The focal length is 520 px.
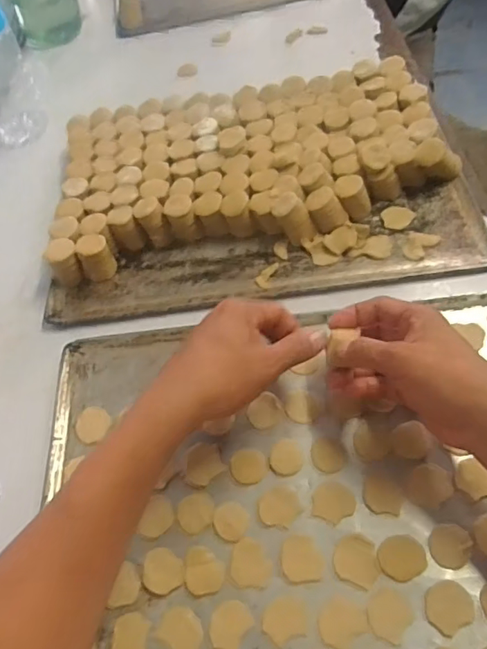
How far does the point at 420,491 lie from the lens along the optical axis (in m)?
0.389

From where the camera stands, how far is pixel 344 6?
84.3 cm

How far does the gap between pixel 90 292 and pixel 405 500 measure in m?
0.361

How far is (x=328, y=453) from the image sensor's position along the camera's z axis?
0.411 m

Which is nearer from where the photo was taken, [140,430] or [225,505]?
[140,430]

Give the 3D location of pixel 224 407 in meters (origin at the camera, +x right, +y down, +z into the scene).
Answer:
(-0.013, 0.058, 0.355)

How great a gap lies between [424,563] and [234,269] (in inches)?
12.63

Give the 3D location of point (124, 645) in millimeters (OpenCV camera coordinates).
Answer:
(-83, 223, 348)

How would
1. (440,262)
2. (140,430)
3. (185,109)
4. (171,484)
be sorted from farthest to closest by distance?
(185,109) > (440,262) > (171,484) > (140,430)

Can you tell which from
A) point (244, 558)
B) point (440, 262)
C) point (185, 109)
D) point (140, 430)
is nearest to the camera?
point (140, 430)

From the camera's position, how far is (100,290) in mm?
537

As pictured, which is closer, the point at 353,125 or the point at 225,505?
the point at 225,505

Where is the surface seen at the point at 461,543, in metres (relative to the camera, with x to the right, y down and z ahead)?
(0.155, 0.156, 0.362)

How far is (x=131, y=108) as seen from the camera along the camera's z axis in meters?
0.669

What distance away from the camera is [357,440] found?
41.5 centimetres

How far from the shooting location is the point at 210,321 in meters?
0.381

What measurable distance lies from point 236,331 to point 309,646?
0.220 metres

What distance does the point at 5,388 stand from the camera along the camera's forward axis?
488mm

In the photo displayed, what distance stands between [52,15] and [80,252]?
22.83 inches

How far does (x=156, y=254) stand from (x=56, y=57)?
568 millimetres

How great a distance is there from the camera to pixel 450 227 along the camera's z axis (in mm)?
535

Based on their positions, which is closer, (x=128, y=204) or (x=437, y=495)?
(x=437, y=495)

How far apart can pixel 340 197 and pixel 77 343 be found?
0.302 m
